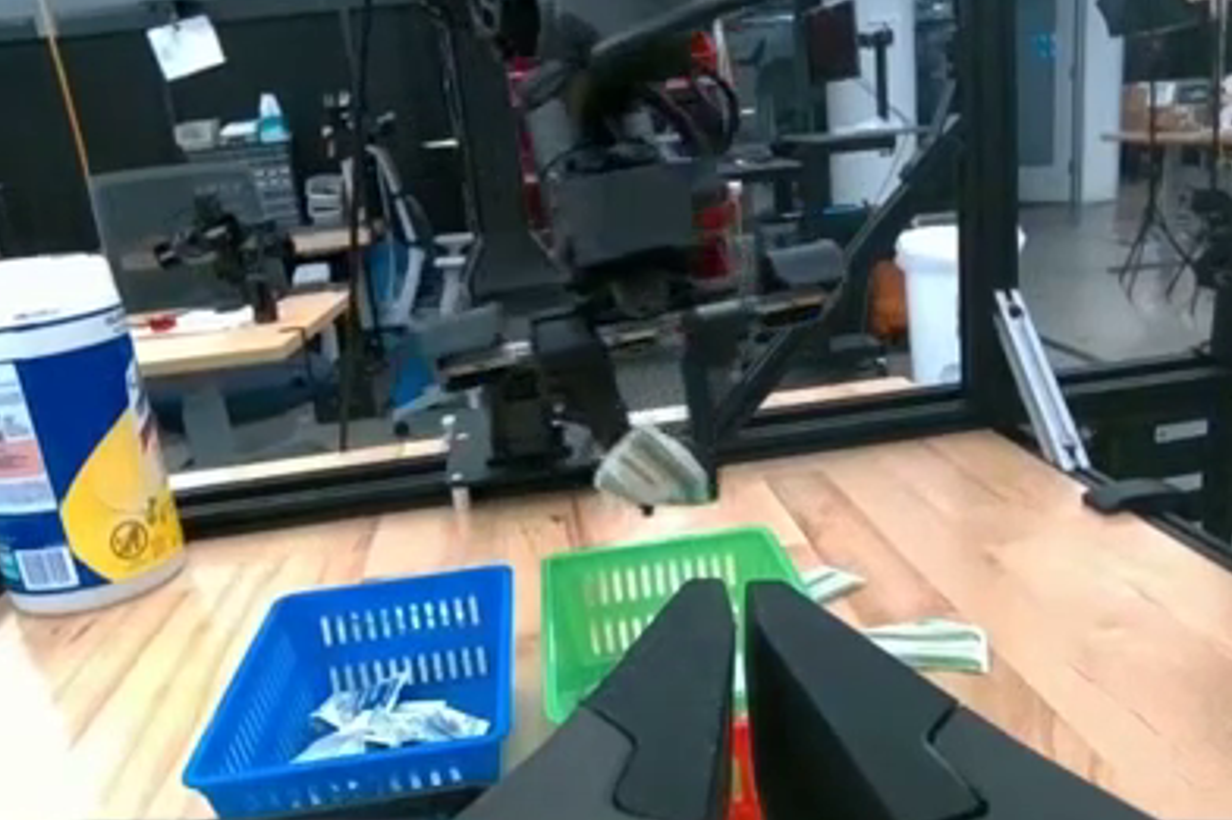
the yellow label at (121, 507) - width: 6.0 cm
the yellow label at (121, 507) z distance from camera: 60.4 cm
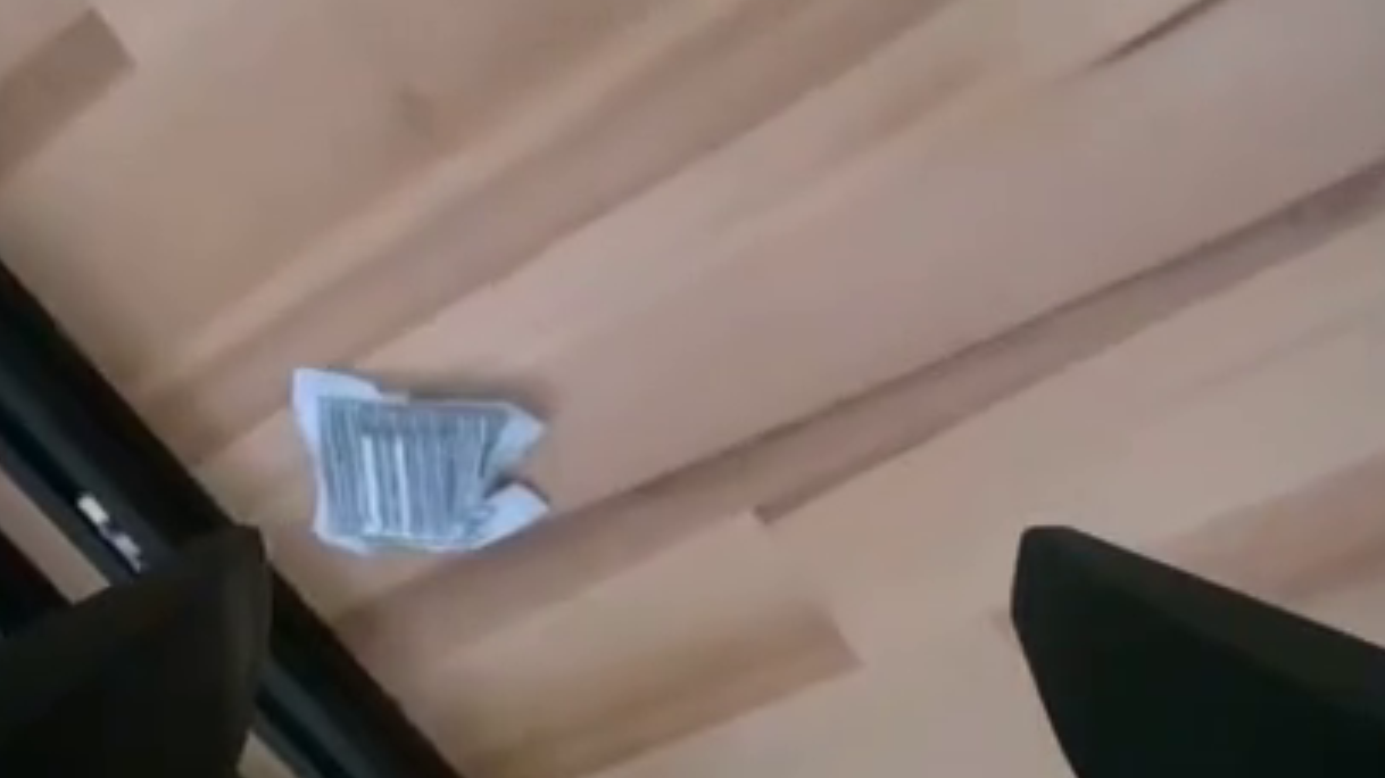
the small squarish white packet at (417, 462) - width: 4.5 cm
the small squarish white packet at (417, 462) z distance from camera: 22.8 cm
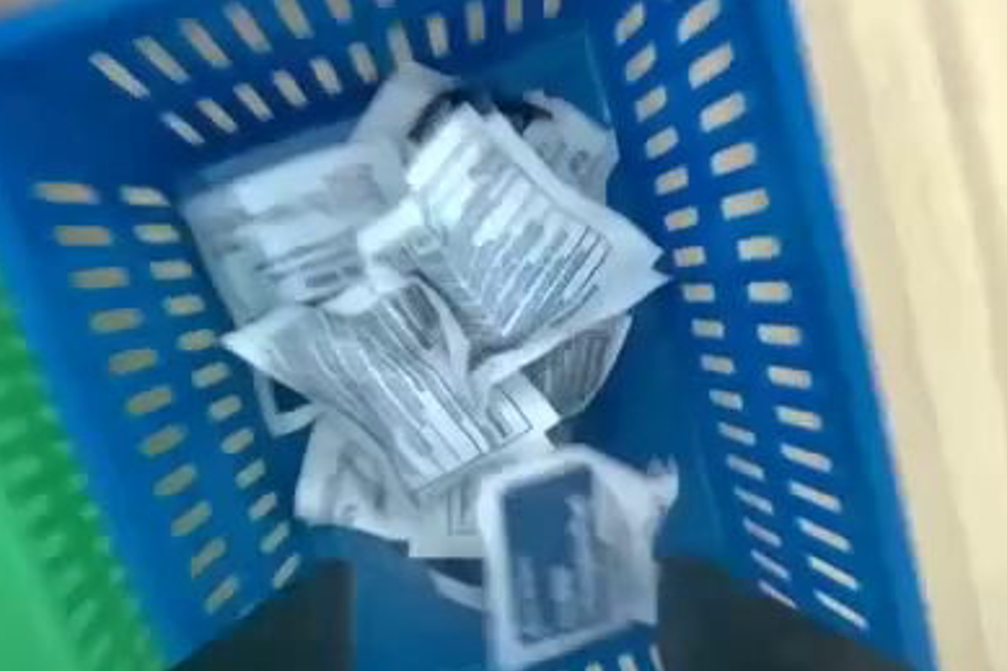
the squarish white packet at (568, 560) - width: 3.4 cm
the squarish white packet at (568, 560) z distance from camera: 16.6 cm
